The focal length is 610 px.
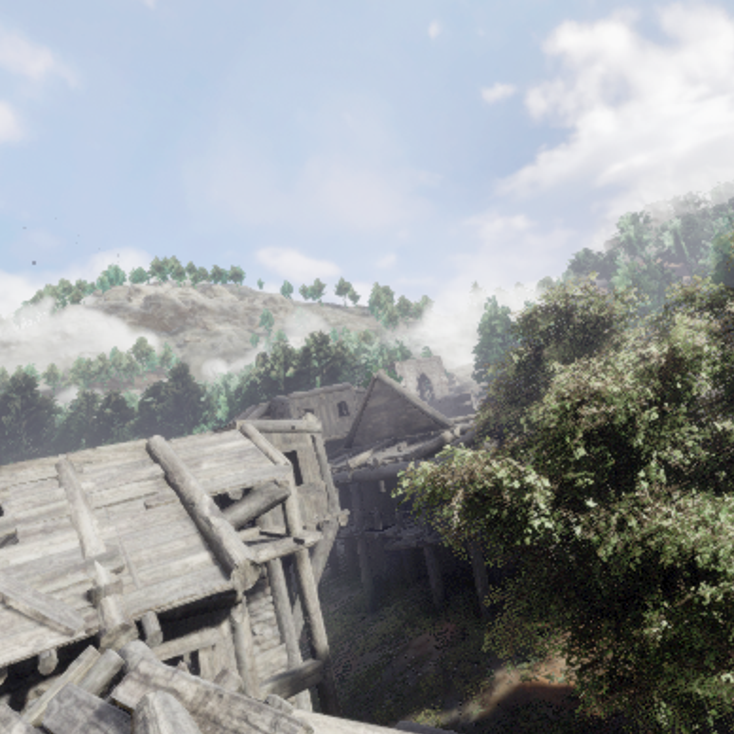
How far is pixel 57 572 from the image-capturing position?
1142 centimetres

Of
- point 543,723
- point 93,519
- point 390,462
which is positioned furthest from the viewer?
point 390,462

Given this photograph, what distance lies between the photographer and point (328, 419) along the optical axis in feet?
127

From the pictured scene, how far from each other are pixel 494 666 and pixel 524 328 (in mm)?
9668

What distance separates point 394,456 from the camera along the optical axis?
24.3 meters

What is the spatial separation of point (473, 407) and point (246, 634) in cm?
4723

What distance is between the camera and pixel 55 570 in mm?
11463

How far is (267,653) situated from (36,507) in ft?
22.8

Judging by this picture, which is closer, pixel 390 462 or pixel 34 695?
pixel 34 695

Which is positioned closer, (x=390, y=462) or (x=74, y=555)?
(x=74, y=555)

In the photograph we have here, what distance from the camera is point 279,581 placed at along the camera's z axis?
17.2m

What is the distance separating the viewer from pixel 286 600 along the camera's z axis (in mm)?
17219

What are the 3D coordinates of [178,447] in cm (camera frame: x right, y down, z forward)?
(-485, 199, 1628)

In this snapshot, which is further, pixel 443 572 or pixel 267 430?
pixel 443 572

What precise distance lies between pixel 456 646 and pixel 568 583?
1026 cm

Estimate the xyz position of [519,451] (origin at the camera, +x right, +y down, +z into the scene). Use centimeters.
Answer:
(301, 160, 1223)

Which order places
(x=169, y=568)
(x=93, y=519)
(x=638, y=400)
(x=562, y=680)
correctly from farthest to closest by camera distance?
(x=562, y=680), (x=93, y=519), (x=169, y=568), (x=638, y=400)

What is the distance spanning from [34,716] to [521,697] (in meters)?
13.2

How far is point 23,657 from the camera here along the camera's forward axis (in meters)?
9.71

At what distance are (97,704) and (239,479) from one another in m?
8.86

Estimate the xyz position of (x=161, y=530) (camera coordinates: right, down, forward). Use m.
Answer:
(-4.08, 3.18, 12.81)

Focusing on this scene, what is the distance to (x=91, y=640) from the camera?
1068cm

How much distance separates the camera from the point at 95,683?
22.0ft
